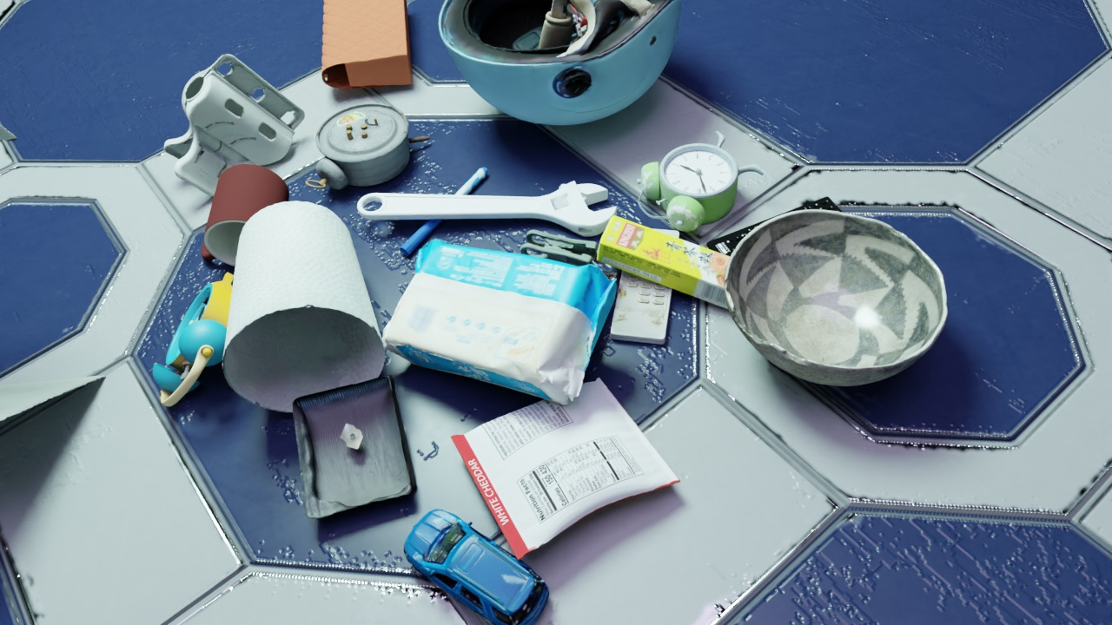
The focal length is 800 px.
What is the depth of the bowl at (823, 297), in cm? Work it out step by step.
Edge pixels: (726, 297), (946, 297)
Actual size across the view: about 19.1 cm
Apparent size = 946 - 726 = 220 px
Depth = focal length * actual size / apparent size = 800 * 19.1 / 220 = 69.5 cm
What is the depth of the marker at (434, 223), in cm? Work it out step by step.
Edge pixels: (488, 169), (402, 255)
Actual size across the view: about 13.0 cm
Apparent size = sqrt((488 - 402)^2 + (255 - 169)^2) = 122 px
Depth = focal length * actual size / apparent size = 800 * 13.0 / 122 = 85.2 cm
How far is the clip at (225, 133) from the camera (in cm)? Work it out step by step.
Edge pixels: (266, 81), (186, 181)
Actual size across the view: about 14.5 cm
Apparent size = sqrt((266 - 186)^2 + (181 - 81)^2) = 128 px
Depth = focal length * actual size / apparent size = 800 * 14.5 / 128 = 90.6 cm
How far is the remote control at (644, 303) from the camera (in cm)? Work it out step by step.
Edge pixels: (644, 280), (633, 342)
Actual size across the view: about 6.1 cm
Apparent size = sqrt((644 - 633)^2 + (342 - 280)^2) = 63 px
Depth = focal length * actual size / apparent size = 800 * 6.1 / 63 = 77.5 cm
